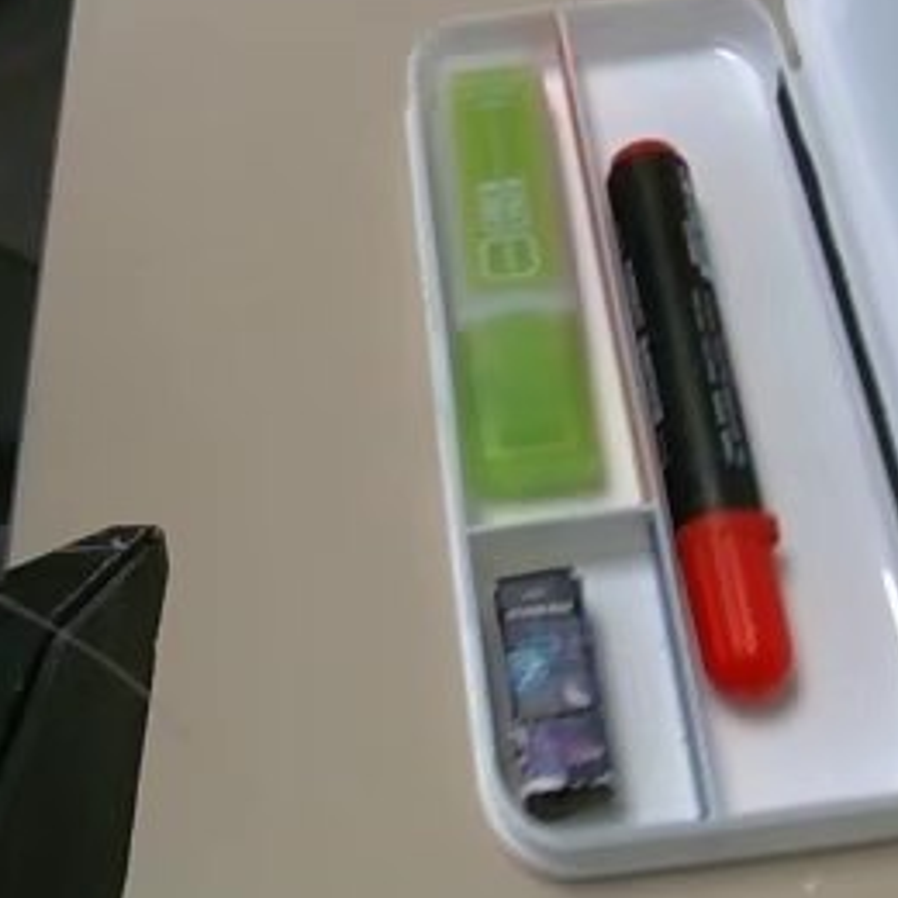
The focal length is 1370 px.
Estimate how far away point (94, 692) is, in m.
0.10
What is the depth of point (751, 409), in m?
0.27
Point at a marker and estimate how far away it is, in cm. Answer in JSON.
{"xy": [723, 530], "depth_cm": 25.1}
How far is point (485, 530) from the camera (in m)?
0.26
